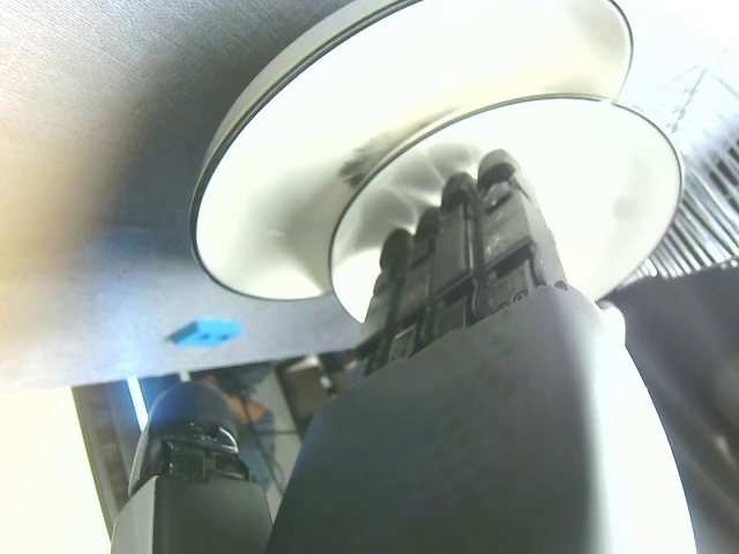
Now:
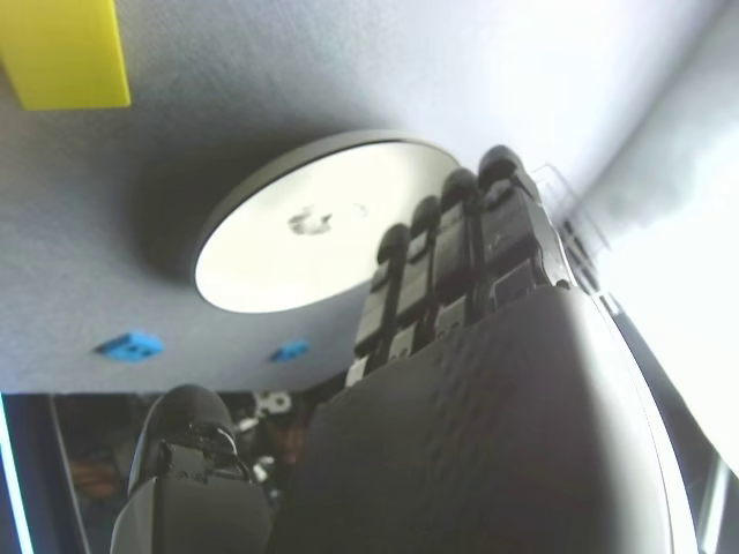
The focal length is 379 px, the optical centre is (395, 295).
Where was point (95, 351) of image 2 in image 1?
[167, 340]
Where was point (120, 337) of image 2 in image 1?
[187, 326]
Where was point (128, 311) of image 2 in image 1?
[183, 301]
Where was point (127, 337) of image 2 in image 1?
[195, 326]
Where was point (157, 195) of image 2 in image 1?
[138, 166]
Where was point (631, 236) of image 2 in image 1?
out of view
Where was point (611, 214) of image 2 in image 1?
out of view
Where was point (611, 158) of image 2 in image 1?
out of view
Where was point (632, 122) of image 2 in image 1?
out of view
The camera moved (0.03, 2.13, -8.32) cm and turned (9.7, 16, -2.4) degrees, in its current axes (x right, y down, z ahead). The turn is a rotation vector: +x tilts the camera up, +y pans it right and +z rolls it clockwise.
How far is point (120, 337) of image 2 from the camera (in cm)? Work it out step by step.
In image 1: (187, 326)
Lens distortion: small
Corrected for the turn = (187, 326) rotated by (-9.7, -16, 2.4) degrees = (5, 394)
Disparity in x = 5 - 120 = -115 px
Pixels from centre = 5 - 395 = -390 px
Depth = (focal length * move right - pixels from centre * move ahead) / disparity = (379 * 0.03 - (-390) * (-8.32)) / (-115) = (11.37 - 3244.8) / (-115) = -3233.43 / (-115) = 28.1 cm
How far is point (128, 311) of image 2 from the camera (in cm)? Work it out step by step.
In image 1: (183, 301)
Lens distortion: small
Corrected for the turn = (183, 301) rotated by (-9.7, -16, 2.4) degrees = (5, 362)
Disparity in x = 5 - 128 = -123 px
Pixels from centre = 5 - 395 = -390 px
Depth = (focal length * move right - pixels from centre * move ahead) / disparity = (379 * 0.03 - (-390) * (-8.32)) / (-123) = (11.37 - 3244.8) / (-123) = -3233.43 / (-123) = 26.3 cm
